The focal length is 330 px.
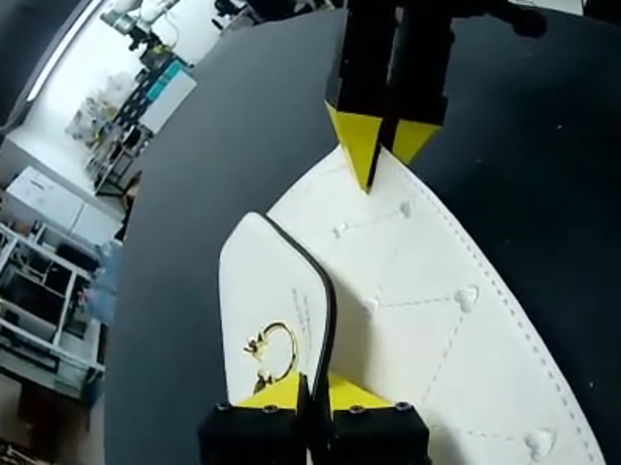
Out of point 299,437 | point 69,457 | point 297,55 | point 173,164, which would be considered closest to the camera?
point 299,437

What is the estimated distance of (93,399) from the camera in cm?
265.1

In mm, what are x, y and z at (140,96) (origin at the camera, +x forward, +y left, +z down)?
(4243, 2526, -2087)

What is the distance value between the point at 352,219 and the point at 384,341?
0.196 ft

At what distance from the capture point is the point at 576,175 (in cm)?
12.8

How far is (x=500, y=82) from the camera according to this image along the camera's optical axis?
0.191 meters

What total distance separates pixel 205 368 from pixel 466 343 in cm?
22.2

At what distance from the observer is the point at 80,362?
8.161 ft

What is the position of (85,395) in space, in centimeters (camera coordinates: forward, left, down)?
(259.0, 237.6, 164.5)

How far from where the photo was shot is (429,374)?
0.102 m

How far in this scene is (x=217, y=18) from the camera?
4313mm

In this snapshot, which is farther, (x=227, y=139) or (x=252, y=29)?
(x=252, y=29)

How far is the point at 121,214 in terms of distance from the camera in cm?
462.9

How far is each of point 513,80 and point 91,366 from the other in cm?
360.0

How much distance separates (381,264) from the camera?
0.134 meters

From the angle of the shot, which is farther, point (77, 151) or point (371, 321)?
point (77, 151)

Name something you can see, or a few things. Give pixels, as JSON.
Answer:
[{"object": "gold ring clasp", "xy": [272, 344]}]

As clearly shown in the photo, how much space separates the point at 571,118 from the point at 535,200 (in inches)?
2.51
